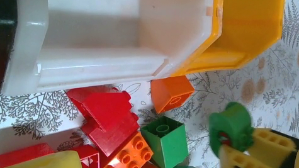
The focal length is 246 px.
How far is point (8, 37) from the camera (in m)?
0.099
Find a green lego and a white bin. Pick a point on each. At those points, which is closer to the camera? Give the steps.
Green lego: at (231, 123), depth ≈ 25.6 cm
White bin: at (31, 64), depth ≈ 12.0 cm
Compare the depths: 12.0 < 25.6
Closer: white bin
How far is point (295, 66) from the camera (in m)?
0.511
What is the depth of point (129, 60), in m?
0.175
